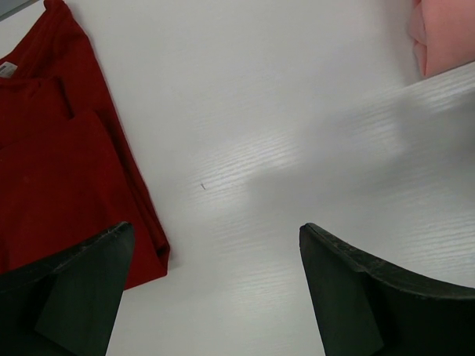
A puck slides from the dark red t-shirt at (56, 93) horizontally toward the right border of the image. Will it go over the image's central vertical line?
yes

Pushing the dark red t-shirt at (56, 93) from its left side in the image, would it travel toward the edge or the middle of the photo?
the middle

